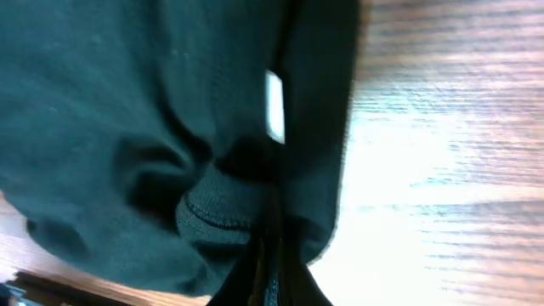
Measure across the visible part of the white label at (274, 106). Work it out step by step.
True span ≈ 3.0 cm
Opposite edges: (274, 73), (275, 140)
Span in the image = √((275 − 274)² + (140 − 73)²) = 67 px
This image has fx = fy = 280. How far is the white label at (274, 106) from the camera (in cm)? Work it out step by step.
Depth = focal length × true span / span in the image = 280 × 3.0 / 67 = 12.5 cm
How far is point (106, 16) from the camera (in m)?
0.123
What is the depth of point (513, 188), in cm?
11.3
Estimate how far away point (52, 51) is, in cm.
14.5
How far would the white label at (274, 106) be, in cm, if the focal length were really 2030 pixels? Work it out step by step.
Depth = focal length × true span / span in the image = 2030 × 3.0 / 67 = 90.9 cm
